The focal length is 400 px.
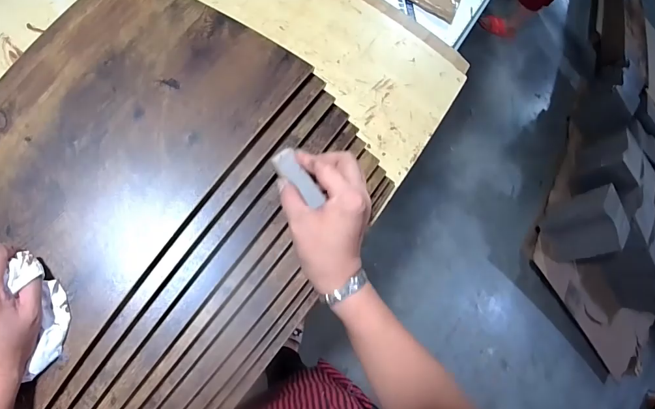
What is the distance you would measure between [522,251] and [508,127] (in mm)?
543

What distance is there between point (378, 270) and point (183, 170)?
114.1 cm

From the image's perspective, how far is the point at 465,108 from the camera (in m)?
1.594

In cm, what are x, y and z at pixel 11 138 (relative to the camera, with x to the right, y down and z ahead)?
(-31.7, -8.0, 31.3)

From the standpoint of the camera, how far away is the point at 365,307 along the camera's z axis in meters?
0.345

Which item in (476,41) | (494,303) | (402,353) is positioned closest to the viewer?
(402,353)

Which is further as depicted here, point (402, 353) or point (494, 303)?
point (494, 303)

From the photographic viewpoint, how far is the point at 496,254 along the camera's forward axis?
4.915 ft

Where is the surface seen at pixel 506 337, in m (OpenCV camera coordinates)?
(0.750, 0.501, 1.442)

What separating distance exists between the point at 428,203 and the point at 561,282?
2.200 feet

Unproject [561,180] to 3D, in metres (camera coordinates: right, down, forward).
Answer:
(0.957, -0.123, 1.421)

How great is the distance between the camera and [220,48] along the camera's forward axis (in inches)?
15.35

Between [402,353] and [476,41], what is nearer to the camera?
[402,353]

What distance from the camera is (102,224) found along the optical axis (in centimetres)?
31.9

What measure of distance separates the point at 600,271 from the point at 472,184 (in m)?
0.712

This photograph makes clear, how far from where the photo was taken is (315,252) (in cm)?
34.1

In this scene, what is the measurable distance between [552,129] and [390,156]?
57.43 inches

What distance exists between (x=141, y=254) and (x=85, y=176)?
0.312ft

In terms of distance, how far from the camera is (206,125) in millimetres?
364

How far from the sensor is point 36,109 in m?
0.328

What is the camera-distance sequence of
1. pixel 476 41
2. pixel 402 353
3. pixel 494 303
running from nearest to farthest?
pixel 402 353
pixel 494 303
pixel 476 41

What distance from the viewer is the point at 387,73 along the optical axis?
0.571 metres
